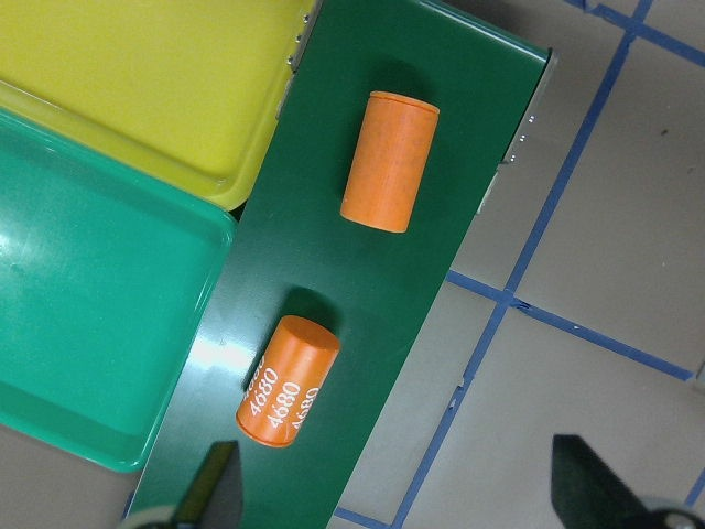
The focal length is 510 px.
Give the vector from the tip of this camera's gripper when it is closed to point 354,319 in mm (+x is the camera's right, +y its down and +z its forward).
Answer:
(-12, -19, 212)

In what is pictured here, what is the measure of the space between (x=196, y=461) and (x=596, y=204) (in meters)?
0.384

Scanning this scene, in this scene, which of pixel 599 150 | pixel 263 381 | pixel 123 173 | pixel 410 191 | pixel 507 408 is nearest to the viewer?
pixel 410 191

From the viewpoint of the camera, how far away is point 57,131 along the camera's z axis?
386 millimetres

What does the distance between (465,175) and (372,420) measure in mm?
192

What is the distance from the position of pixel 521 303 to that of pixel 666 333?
13.4cm

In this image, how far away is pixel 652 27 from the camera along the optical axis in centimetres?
40.1

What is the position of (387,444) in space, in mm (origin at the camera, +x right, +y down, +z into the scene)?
(30, 163, 467)

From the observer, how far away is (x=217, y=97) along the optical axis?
406 mm

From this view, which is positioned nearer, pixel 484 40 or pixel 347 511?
pixel 484 40

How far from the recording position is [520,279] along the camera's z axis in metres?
0.438

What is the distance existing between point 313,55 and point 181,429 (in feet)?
0.946

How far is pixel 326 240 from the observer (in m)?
0.362

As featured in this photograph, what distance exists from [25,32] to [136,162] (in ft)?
0.436

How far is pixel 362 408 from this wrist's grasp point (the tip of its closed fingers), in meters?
0.229

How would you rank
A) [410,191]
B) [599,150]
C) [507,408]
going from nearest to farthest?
[410,191] → [599,150] → [507,408]

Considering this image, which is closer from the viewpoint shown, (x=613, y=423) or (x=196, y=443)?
(x=196, y=443)

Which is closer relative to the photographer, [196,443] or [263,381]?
[263,381]

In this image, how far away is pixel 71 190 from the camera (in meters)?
0.416

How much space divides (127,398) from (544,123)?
42.7cm

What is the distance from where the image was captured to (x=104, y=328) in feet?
1.445

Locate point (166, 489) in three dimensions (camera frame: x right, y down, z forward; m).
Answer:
(-0.146, 0.175, 0.398)

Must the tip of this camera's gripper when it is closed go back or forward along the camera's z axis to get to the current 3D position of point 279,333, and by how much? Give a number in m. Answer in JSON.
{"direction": "forward", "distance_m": 0.194}

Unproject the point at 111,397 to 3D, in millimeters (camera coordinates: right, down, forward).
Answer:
(-215, 116, 453)

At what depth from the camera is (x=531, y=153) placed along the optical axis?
0.419 metres

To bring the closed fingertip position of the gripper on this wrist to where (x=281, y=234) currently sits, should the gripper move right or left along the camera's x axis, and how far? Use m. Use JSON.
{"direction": "left", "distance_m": 0.064}

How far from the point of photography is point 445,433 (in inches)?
18.32
